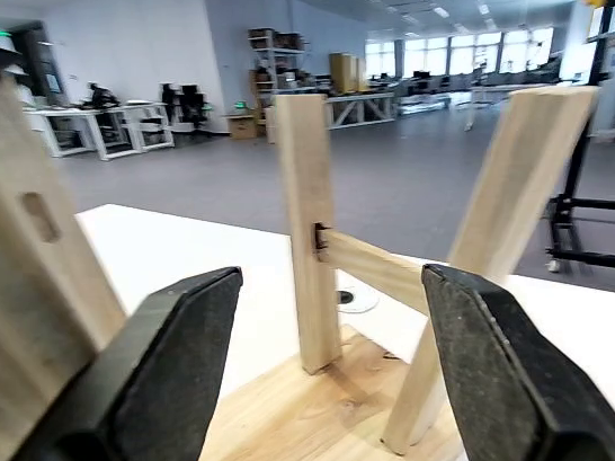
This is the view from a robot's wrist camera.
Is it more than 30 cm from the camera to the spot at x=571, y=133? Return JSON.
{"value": false}

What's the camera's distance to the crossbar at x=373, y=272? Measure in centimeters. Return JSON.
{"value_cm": 19.9}

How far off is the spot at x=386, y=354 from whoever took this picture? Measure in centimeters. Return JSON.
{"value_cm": 29.1}

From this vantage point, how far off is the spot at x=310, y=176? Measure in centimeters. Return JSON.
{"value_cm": 22.1}

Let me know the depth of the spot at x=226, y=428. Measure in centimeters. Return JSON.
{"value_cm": 23.7}

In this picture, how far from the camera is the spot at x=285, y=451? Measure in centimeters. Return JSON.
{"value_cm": 21.5}

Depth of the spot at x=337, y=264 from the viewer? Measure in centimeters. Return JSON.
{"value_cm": 22.8}

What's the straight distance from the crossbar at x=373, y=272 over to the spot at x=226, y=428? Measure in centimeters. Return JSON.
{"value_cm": 15.6}

